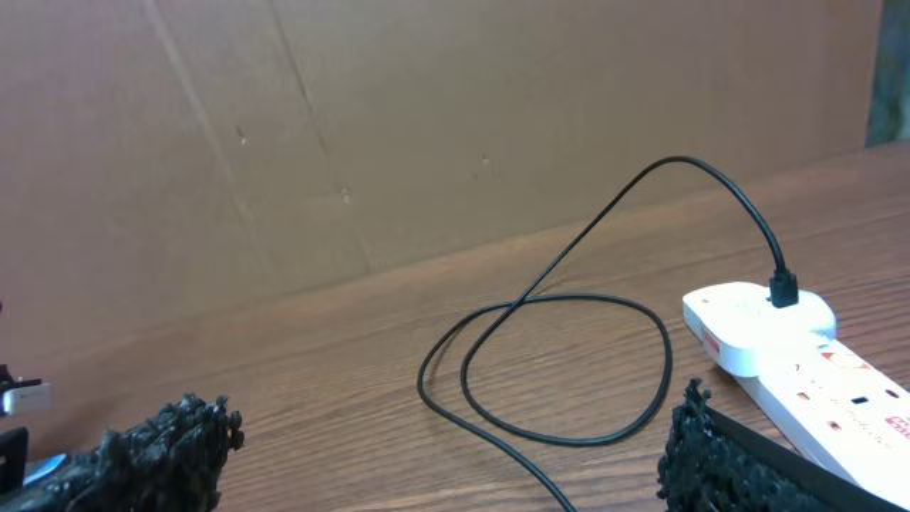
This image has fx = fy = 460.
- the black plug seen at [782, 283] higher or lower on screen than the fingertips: Higher
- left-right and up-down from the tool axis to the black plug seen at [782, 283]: Right: 22.6 cm, then down: 7.8 cm
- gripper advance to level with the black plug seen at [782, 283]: 20.8 cm
